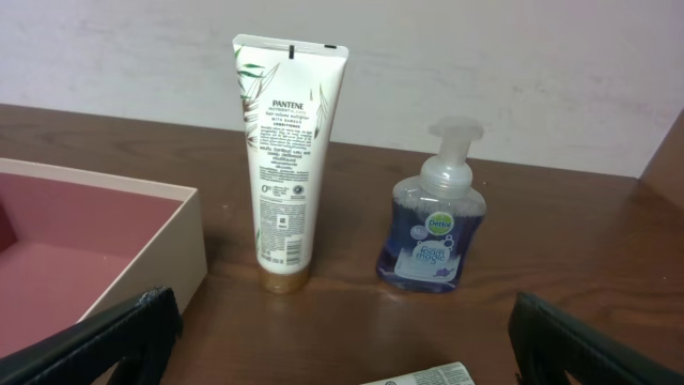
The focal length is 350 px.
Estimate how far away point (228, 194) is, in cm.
44.3
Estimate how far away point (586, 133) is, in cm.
58.3
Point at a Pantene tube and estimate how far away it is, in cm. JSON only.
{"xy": [291, 71], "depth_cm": 22.9}
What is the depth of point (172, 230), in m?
0.246
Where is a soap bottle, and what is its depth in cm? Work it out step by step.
Location: (438, 204)
Edges: (393, 194), (483, 213)
Size in pixels = sqrt((483 - 393)^2 + (213 - 194)^2) = 92 px
Physical size ≈ 7.6 cm
Depth = focal length * physical size / size in pixels = 350 * 7.6 / 92 = 28.9 cm
